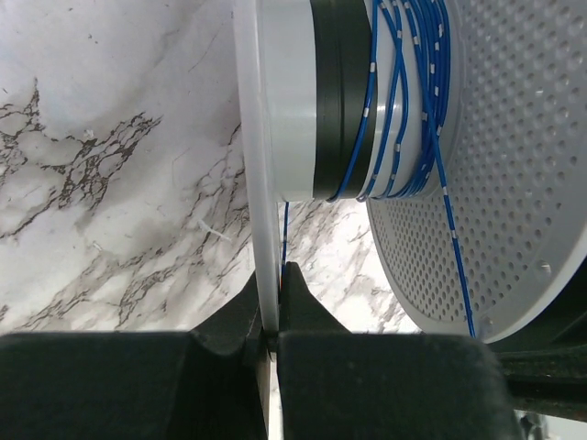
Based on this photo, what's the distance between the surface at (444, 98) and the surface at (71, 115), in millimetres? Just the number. 173
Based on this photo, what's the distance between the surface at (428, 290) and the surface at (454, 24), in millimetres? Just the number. 100
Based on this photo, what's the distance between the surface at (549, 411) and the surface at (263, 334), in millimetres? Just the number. 90
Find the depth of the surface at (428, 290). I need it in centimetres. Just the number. 15.1
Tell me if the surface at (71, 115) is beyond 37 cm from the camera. no
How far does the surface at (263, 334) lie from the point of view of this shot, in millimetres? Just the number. 78
